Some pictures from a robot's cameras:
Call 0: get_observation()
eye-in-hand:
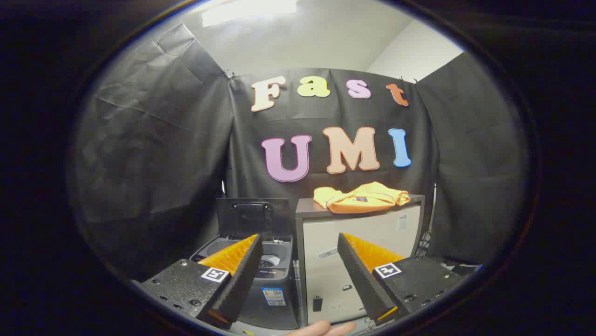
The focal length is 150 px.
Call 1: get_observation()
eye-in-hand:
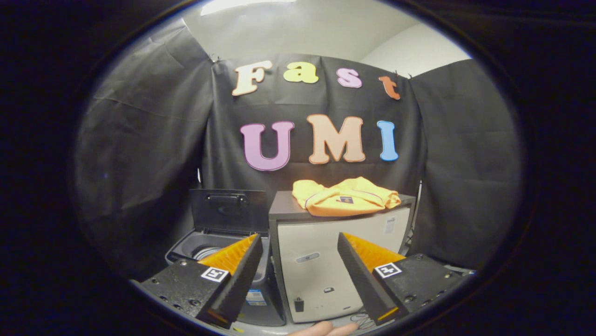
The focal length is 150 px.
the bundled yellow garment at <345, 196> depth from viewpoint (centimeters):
30.5
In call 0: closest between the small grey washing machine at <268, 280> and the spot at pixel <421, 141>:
small grey washing machine at <268, 280>
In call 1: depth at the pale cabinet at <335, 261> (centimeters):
30.7
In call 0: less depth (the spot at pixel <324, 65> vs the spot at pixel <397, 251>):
spot at pixel <397, 251>
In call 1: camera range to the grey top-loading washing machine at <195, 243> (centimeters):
45.5
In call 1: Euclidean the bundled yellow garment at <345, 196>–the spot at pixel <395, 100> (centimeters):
107.1
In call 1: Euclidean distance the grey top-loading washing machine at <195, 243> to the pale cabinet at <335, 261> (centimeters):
54.7
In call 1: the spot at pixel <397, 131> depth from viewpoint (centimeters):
85.8
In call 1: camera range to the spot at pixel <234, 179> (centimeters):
80.1
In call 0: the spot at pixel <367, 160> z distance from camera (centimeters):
83.7
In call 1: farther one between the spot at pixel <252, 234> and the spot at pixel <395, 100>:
spot at pixel <395, 100>
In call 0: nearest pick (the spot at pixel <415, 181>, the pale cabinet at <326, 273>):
pale cabinet at <326, 273>
